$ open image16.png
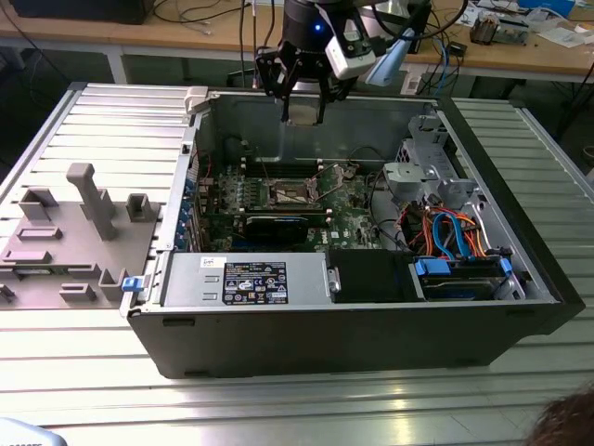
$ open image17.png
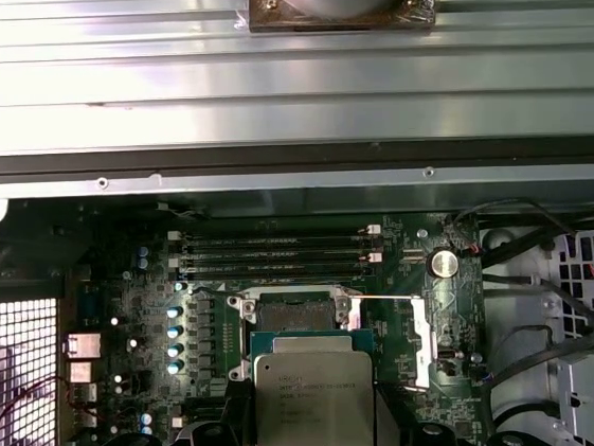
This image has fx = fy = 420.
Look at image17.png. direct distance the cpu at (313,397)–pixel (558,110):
13.0 in
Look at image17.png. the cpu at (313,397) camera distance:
5.8 in
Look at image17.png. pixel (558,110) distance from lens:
13.8 in
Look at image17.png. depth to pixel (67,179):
6.9 in
